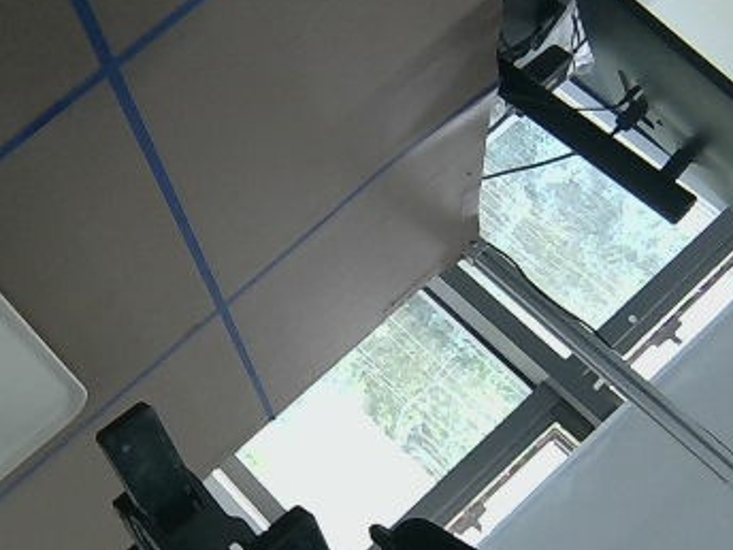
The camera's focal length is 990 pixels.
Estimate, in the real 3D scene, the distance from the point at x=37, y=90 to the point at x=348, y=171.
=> 43.5 centimeters
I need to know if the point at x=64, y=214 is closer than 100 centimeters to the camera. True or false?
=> true
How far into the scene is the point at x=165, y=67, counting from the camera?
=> 70.2 centimeters
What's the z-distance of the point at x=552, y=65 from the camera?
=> 133.3 centimeters
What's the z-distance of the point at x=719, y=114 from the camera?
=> 102.4 centimeters
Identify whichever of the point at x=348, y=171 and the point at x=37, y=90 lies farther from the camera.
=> the point at x=348, y=171
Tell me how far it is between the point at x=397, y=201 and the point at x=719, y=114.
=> 35.3 centimeters
